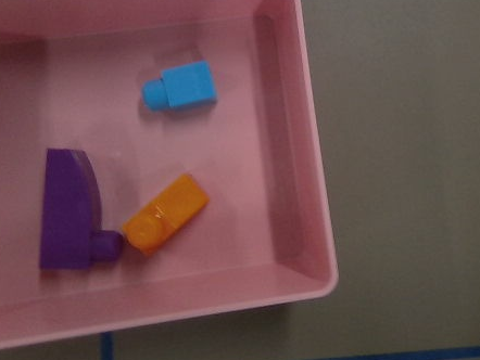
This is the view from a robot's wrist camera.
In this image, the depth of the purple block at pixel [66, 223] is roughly 395 mm.
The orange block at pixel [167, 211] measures 32 mm across.
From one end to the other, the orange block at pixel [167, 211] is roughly 71 mm.
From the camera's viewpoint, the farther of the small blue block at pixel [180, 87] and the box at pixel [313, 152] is the small blue block.
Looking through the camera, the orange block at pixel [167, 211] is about 397 mm away.
